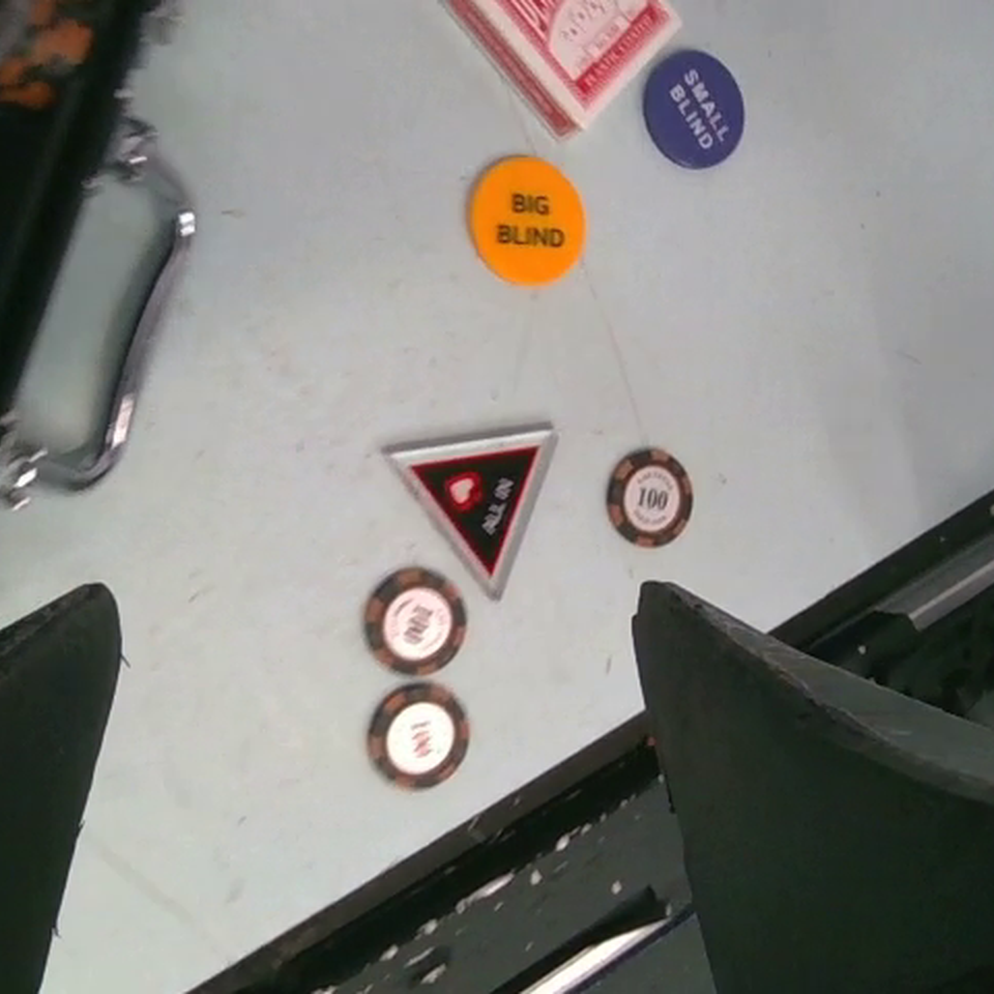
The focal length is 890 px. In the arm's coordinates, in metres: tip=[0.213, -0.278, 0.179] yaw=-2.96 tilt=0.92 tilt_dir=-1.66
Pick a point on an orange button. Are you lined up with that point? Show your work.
Orange button: pixel (529, 216)
Spot straight below the gripper: (220, 547)
Gap right in the image ≈ 0.118 m
Gap up in the image ≈ 0.125 m
Image right, in the arm's axes = (cos(yaw), sin(yaw)) = (cos(-2.96), sin(-2.96)) = (-0.984, -0.181)
Image up, in the arm's axes = (-sin(yaw), cos(yaw)) = (0.181, -0.984)
Move = gap right · image right + gap up · image up = 0.118 · (-0.984, -0.181) + 0.125 · (0.181, -0.984) = (-0.093, -0.144) m
Goal = tip + move = (0.213, -0.278) + (-0.093, -0.144) = (0.120, -0.422) m
Length of the move = √((-0.093)² + (-0.144)²) = 0.171 m
Lined up (within 0.02 m)? 0.171 ≥ 0.02, so no
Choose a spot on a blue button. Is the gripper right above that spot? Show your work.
Blue button: pixel (692, 102)
Spot straight below the gripper: (220, 547)
Gap right in the image ≈ 0.194 m
Gap up in the image ≈ 0.179 m
Image right, in the arm's axes = (cos(yaw), sin(yaw)) = (cos(-2.96), sin(-2.96)) = (-0.984, -0.181)
Image up, in the arm's axes = (-sin(yaw), cos(yaw)) = (0.181, -0.984)
Move = gap right · image right + gap up · image up = 0.194 · (-0.984, -0.181) + 0.179 · (0.181, -0.984) = (-0.158, -0.211) m
Goal = tip + move = (0.213, -0.278) + (-0.158, -0.211) = (0.055, -0.489) m
Length of the move = √((-0.158)² + (-0.211)²) = 0.264 m
Lined up (within 0.02 m)? 0.264 ≥ 0.02, so no
